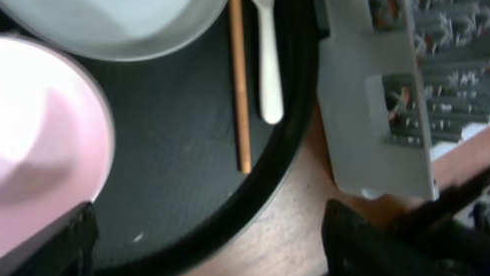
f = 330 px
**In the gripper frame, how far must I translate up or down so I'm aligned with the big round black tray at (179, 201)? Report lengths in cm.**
Down: 12cm.

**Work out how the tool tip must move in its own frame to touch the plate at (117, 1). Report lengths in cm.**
Left: 7cm, up: 3cm and forward: 18cm.

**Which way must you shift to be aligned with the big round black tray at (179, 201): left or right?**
Left.

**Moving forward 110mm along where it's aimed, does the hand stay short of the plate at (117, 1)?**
Yep.

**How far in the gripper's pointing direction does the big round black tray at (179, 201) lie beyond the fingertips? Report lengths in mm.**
136mm.

